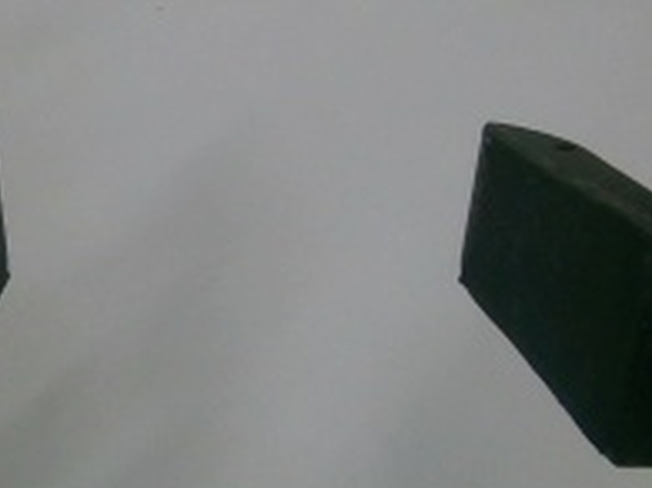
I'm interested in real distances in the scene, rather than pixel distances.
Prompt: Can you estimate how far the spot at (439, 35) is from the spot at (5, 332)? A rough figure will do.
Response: Approximately 6 inches.

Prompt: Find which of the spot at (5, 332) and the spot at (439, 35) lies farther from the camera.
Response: The spot at (439, 35).

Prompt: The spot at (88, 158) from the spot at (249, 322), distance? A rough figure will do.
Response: Approximately 2 inches.

